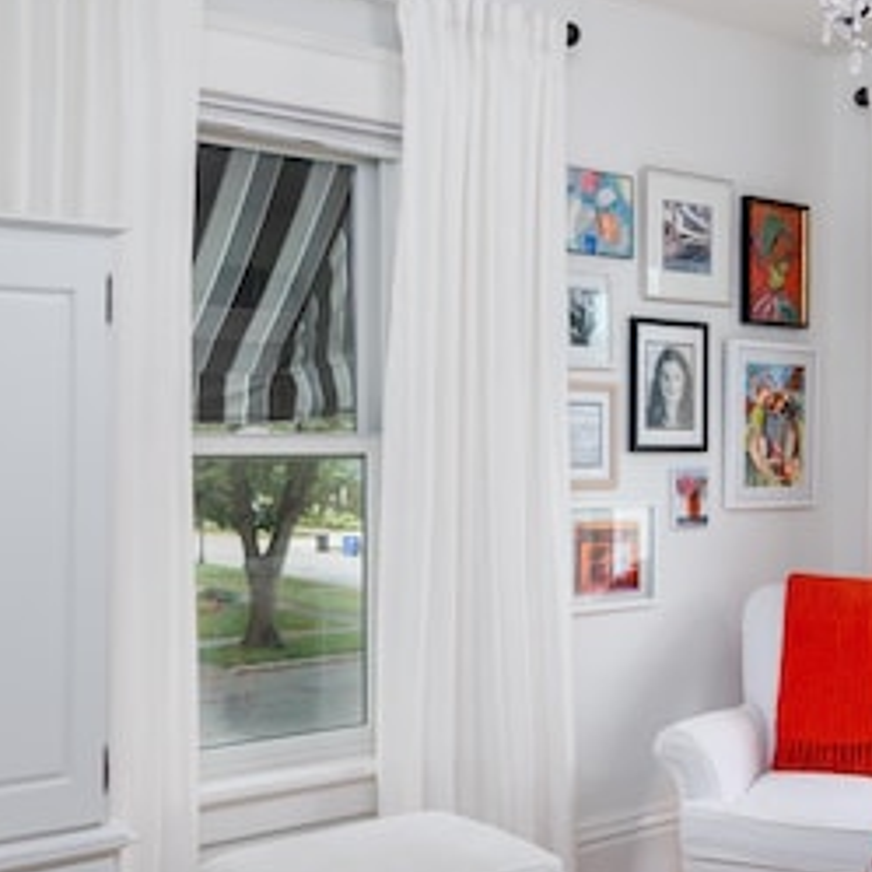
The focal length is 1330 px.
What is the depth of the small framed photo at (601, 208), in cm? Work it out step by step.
Opposite edges: (601, 169), (601, 258)
Physical size ≈ 25.7 cm
Size in the image = 258 - 169 = 89 px
Depth = focal length · physical size / size in the image = 1330 · 25.7 / 89 = 384.1 cm
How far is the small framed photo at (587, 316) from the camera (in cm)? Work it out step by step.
Opposite edges: (589, 275), (590, 369)
Physical size ≈ 27.4 cm
Size in the image = √((590 - 589)² + (369 - 275)²) = 94 px
Depth = focal length · physical size / size in the image = 1330 · 27.4 / 94 = 387.7 cm
